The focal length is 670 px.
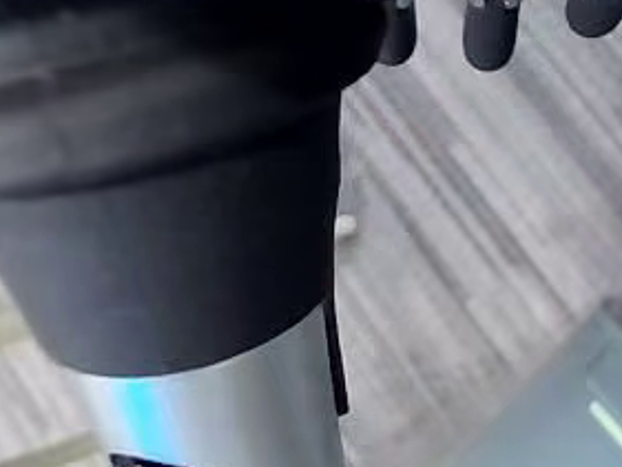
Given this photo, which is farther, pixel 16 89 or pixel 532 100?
pixel 532 100

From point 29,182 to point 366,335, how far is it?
2.510 ft

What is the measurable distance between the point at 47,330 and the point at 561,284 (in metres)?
0.632

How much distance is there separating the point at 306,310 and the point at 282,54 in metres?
0.027

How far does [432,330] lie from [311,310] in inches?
27.35

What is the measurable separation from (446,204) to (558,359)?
21.2cm

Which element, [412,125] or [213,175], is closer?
[213,175]

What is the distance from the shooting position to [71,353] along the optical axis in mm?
67

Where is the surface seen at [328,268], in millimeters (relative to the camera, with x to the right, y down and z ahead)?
(2, 4, 72)

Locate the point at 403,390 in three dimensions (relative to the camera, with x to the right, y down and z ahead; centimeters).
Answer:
(11.1, 18.4, 78.9)

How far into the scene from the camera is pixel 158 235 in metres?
0.058

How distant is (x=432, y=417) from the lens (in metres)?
0.772

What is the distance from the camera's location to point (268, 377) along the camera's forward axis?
69 mm

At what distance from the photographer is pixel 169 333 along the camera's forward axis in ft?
0.207

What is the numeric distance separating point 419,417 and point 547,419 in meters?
0.303

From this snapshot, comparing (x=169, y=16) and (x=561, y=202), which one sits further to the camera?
(x=561, y=202)

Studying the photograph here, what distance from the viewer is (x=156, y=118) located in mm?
53

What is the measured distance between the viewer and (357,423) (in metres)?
0.849

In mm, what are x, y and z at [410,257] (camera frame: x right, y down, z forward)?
(112, 26, 739)

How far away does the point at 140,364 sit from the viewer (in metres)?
0.065

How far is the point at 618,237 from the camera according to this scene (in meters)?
0.591
